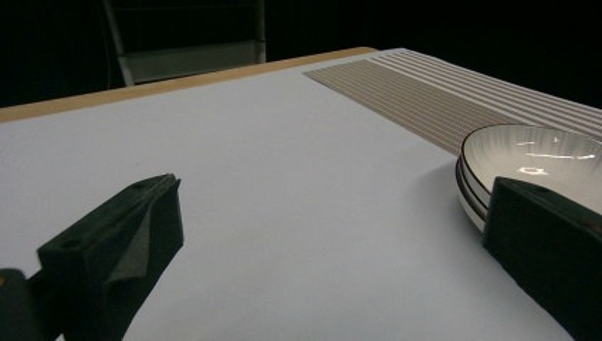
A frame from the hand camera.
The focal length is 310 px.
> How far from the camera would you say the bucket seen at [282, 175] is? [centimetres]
Not visible.
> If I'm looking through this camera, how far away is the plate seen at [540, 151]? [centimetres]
29.6
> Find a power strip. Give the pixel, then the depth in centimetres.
No power strip in view.
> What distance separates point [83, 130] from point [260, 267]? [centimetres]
27.3
